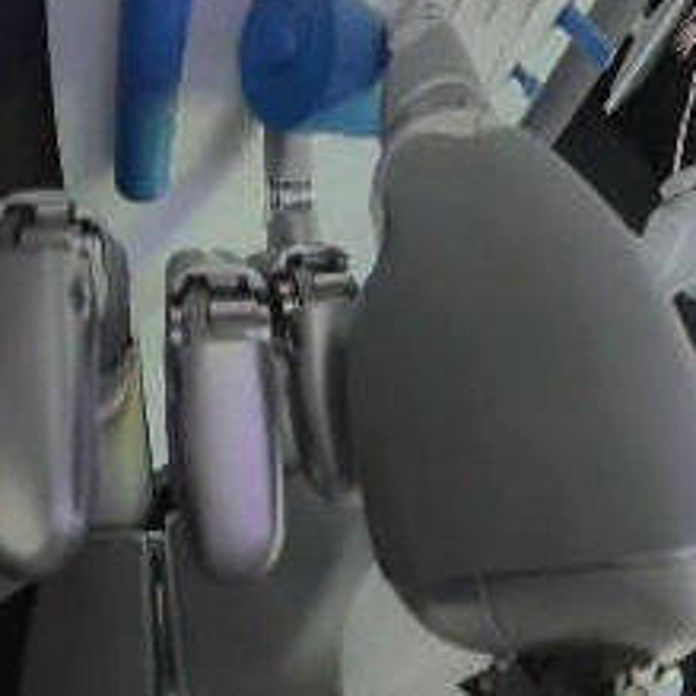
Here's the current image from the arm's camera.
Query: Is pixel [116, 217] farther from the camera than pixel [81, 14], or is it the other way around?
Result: From the camera's viewpoint, the farther of pixel [116, 217] and pixel [81, 14] is pixel [116, 217].
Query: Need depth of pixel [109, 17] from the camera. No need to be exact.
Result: The image puts pixel [109, 17] at a depth of 7 cm.
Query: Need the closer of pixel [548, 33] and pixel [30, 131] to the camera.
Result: Weighing pixel [548, 33] against pixel [30, 131] for camera distance, the nearer is pixel [30, 131].
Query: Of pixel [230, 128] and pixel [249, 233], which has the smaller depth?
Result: When pixel [230, 128] and pixel [249, 233] are compared by distance to the camera, the closer is pixel [230, 128].
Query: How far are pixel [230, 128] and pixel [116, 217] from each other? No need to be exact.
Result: Taking depth into account, pixel [230, 128] and pixel [116, 217] are 4 cm apart.
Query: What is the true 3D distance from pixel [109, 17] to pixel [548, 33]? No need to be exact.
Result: Measured in 3D, the distance from pixel [109, 17] to pixel [548, 33] is 27 cm.
